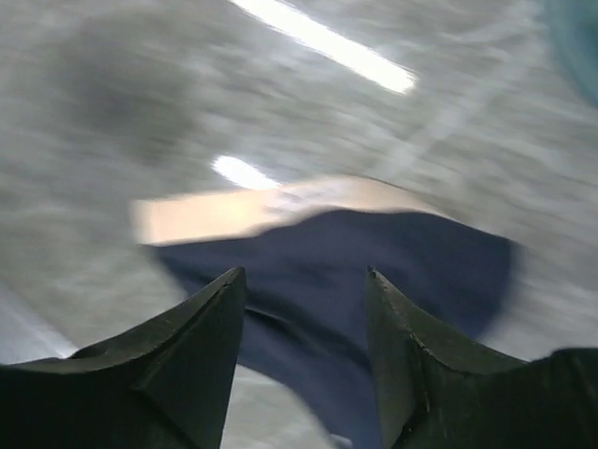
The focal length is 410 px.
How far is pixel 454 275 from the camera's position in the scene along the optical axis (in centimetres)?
26.7

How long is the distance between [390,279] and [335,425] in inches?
4.39

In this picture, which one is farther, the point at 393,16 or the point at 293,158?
the point at 293,158

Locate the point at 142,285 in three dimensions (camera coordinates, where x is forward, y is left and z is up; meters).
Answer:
(0.368, 0.138, -0.054)

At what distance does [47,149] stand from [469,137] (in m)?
0.361

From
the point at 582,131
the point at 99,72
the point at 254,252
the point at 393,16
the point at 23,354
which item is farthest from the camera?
the point at 23,354

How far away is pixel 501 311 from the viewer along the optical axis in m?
0.261

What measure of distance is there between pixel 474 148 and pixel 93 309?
36.0cm

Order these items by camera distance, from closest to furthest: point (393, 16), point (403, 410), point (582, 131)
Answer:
point (403, 410), point (582, 131), point (393, 16)

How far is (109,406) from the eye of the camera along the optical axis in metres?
0.056

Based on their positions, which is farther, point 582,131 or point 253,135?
point 253,135

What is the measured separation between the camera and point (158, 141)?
337 millimetres

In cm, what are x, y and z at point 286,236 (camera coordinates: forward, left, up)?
(30.6, 0.9, -0.9)

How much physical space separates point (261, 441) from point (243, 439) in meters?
0.018

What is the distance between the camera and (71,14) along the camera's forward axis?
348 millimetres

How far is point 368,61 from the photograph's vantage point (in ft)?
0.877

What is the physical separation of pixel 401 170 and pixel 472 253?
71 millimetres

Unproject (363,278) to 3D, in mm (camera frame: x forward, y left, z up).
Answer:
(289, -46, -38)

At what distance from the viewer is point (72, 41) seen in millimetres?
352

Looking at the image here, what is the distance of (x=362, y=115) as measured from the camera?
10.80 inches

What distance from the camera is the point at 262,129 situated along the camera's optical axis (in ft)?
0.991

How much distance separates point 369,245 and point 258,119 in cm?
12.1

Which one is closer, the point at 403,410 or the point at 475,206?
the point at 403,410
